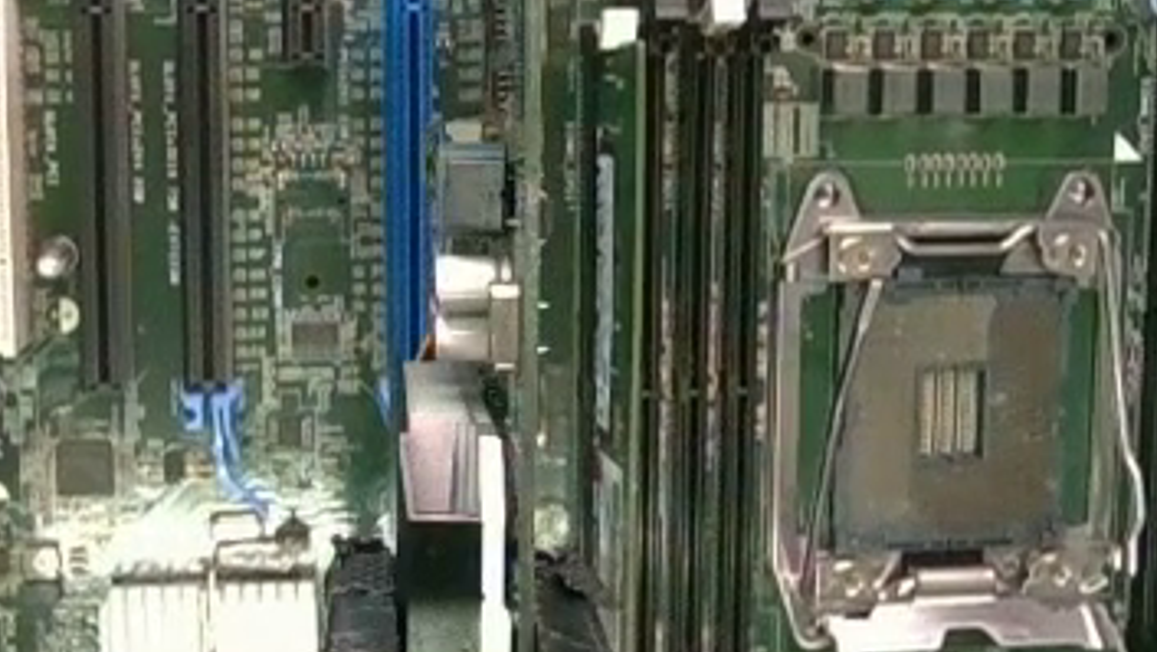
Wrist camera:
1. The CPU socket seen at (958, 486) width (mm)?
The width of the CPU socket seen at (958, 486) is 79 millimetres.
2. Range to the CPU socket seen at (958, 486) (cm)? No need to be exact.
The CPU socket seen at (958, 486) sits 28 centimetres from the camera.
